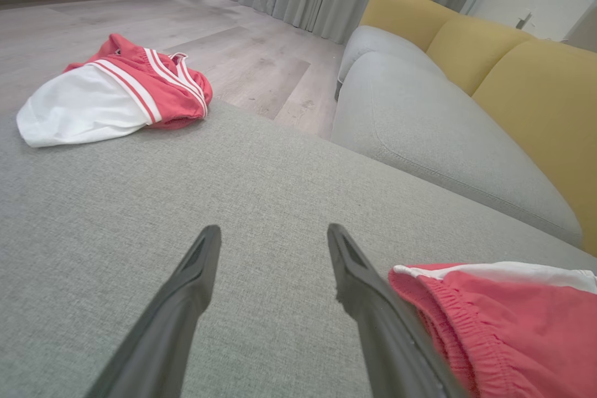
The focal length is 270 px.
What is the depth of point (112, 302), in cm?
15.9
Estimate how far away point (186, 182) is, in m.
0.24
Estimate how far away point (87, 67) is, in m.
0.28
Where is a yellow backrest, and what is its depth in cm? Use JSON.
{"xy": [551, 92], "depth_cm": 87.0}
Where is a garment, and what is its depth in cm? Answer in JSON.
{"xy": [134, 89], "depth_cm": 27.5}
